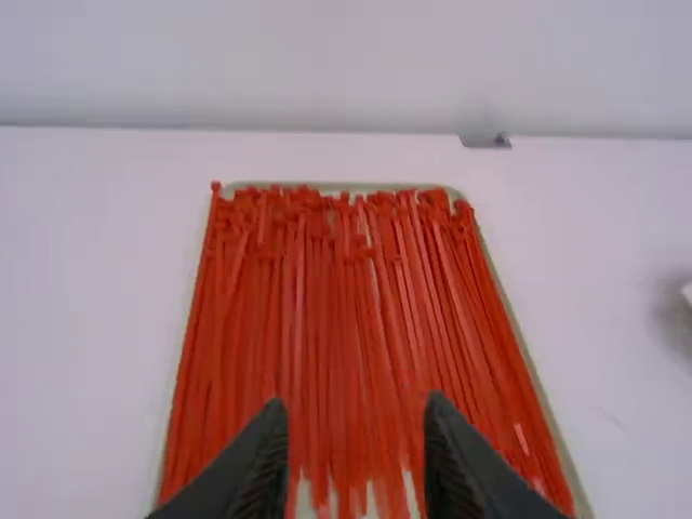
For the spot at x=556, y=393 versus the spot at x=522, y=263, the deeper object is the spot at x=522, y=263.
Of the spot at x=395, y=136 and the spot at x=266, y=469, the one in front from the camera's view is the spot at x=266, y=469.
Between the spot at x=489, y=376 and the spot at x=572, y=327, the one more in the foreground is the spot at x=489, y=376.
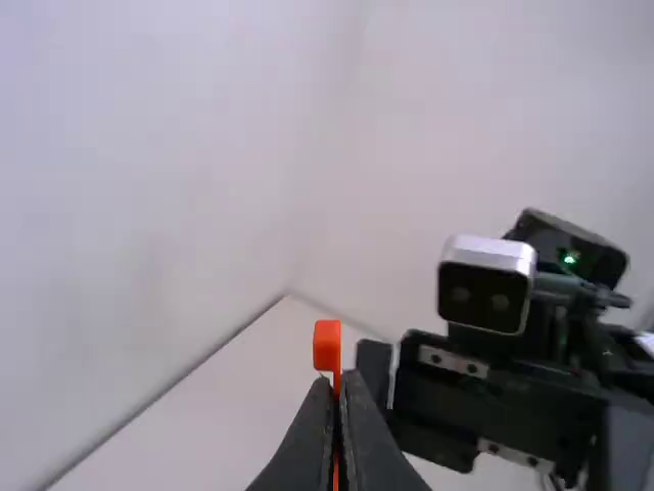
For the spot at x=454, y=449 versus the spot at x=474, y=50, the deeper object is the spot at x=474, y=50.
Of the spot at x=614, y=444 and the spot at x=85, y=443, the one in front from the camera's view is the spot at x=614, y=444.
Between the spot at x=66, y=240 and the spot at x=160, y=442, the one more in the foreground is the spot at x=66, y=240.
